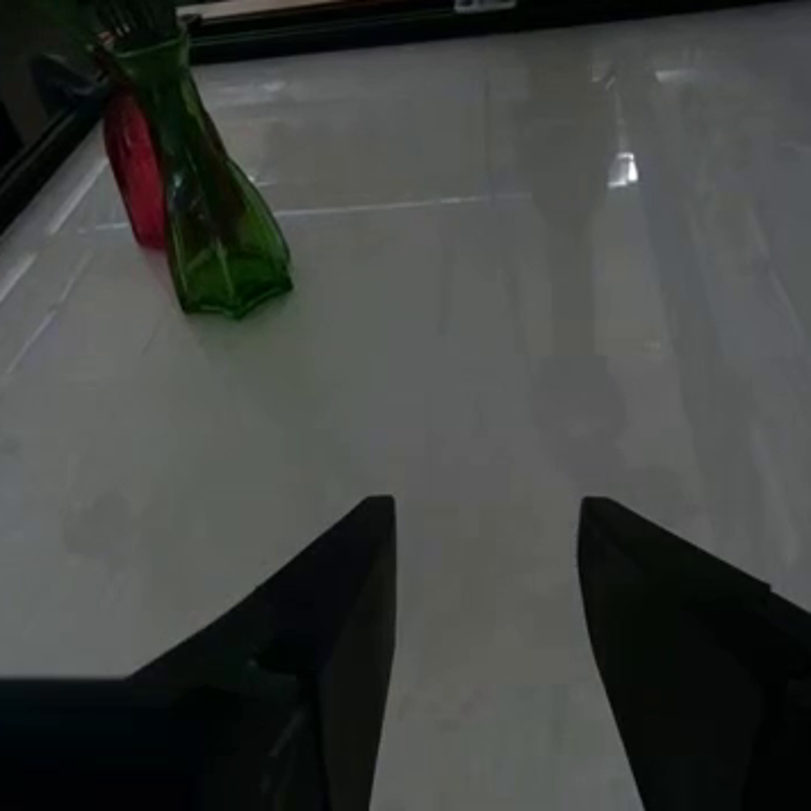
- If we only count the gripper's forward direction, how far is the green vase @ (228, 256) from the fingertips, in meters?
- 0.26 m
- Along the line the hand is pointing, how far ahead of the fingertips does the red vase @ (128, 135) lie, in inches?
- 12 in
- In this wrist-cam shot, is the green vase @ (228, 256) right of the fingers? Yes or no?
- no
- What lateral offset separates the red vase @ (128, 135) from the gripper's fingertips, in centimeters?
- left: 16 cm
